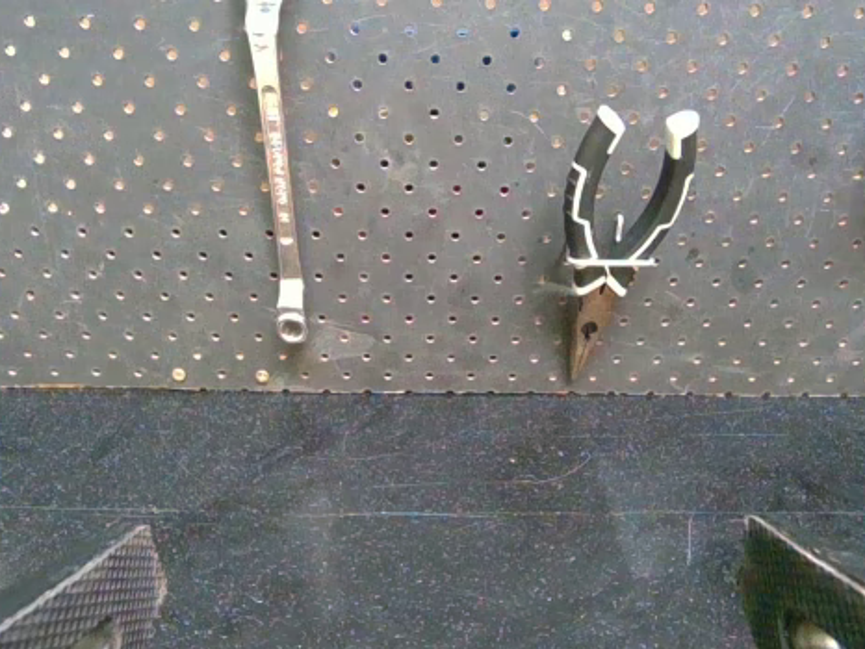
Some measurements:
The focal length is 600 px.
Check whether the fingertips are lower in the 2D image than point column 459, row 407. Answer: yes
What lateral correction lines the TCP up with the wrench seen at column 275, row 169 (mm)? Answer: left by 97 millimetres
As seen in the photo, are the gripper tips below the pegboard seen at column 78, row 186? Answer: yes
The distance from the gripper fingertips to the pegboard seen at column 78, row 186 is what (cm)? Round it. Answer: 32 centimetres
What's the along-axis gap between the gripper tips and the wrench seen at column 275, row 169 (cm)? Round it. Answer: 24 centimetres
